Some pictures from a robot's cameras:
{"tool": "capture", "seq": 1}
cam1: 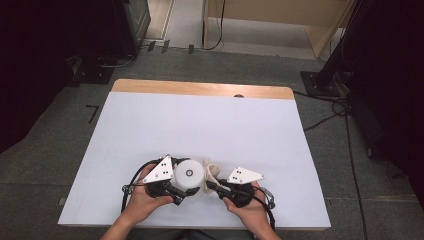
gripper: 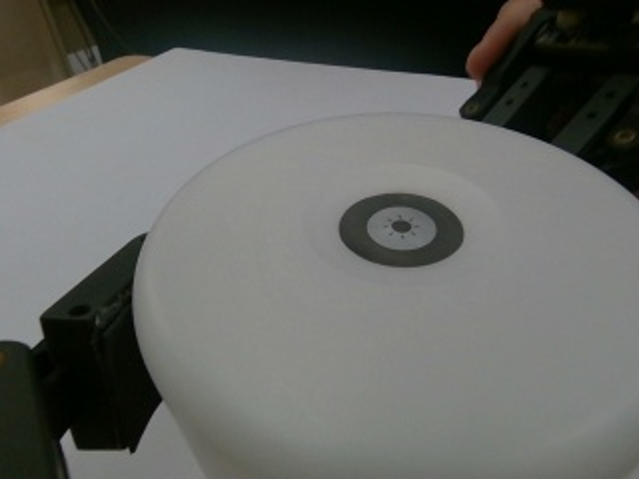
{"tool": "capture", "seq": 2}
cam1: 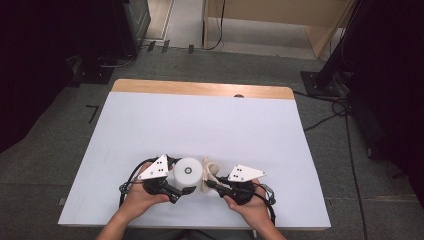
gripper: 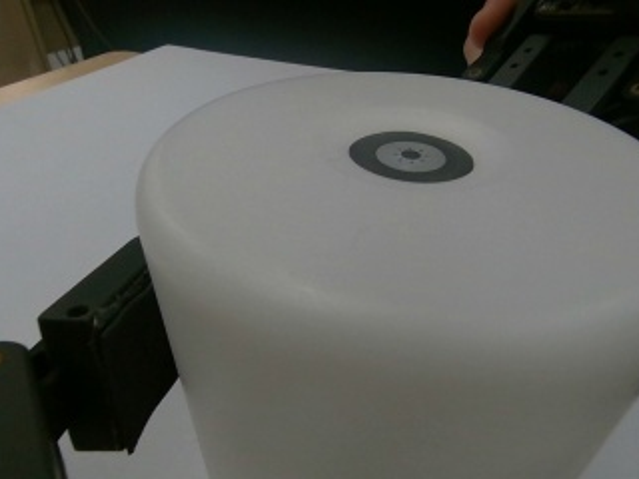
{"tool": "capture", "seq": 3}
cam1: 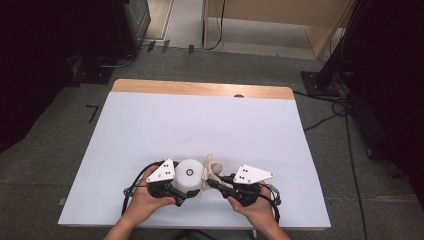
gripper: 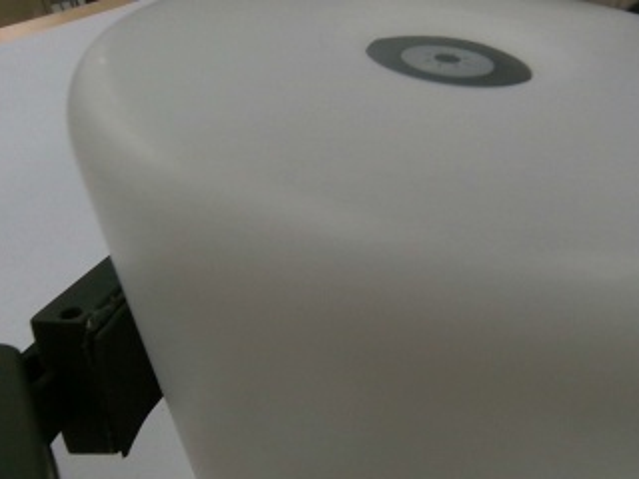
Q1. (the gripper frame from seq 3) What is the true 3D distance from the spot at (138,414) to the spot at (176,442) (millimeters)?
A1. 61 millimeters

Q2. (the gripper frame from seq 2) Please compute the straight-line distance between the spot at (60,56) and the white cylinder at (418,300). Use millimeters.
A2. 1752 millimeters

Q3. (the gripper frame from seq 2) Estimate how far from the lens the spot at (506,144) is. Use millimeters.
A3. 68 millimeters

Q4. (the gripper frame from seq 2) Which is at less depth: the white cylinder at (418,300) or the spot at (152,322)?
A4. the white cylinder at (418,300)

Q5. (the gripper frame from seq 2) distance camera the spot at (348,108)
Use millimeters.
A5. 78 millimeters

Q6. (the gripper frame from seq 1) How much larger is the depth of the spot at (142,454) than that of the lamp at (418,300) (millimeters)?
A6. 104 millimeters

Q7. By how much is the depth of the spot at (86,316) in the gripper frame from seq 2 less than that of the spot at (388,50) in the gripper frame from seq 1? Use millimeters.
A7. 513 millimeters

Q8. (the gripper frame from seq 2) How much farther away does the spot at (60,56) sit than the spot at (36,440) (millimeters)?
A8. 1399 millimeters

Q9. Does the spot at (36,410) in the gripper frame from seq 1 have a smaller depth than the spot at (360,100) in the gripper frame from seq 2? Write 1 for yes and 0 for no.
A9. 1

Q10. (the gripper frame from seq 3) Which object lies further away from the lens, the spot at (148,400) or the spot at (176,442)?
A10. the spot at (176,442)

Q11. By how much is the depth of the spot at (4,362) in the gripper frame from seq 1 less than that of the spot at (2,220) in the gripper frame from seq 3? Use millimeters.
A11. 140 millimeters

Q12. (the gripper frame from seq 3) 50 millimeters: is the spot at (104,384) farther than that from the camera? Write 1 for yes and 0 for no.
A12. 1

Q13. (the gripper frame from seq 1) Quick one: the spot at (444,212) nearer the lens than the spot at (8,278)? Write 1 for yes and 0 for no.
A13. 1

